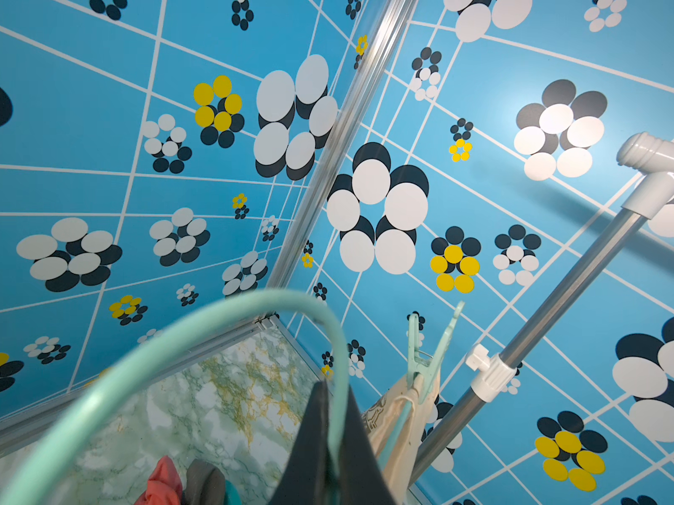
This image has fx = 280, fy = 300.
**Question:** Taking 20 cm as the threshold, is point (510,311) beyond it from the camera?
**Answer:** Yes

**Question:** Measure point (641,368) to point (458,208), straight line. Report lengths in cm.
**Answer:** Around 33.1 cm

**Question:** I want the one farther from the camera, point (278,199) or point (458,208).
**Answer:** Point (278,199)

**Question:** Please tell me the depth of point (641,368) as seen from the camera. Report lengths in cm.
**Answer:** Around 43.3 cm

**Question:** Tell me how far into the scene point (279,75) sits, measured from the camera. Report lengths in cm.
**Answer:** Around 43.9 cm

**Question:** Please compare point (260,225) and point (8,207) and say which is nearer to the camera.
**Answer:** Point (8,207)

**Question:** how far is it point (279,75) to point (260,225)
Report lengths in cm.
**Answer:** Around 29.1 cm

